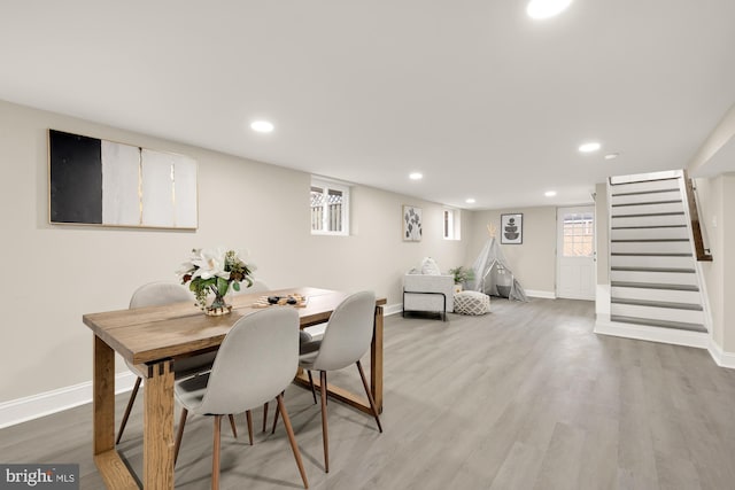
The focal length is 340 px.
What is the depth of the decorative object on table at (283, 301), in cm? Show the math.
Endpoints: (253, 303), (306, 303)
Actual span ≈ 34.8 cm
Span in the image = 306 - 253 = 53 px
Depth = focal length · actual span / span in the image = 340 · 34.8 / 53 = 223.2 cm
